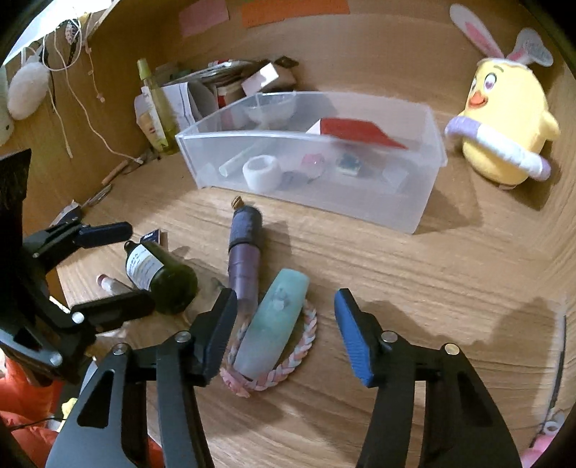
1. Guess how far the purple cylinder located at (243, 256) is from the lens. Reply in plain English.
Somewhere near 6.0 in.
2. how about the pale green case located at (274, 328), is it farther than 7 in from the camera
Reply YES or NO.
NO.
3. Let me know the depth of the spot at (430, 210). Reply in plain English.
Somewhere near 7.1 in.
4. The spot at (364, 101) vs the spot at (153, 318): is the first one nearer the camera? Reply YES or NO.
NO.
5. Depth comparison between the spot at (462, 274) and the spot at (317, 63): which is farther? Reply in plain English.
The more distant is the spot at (317, 63).
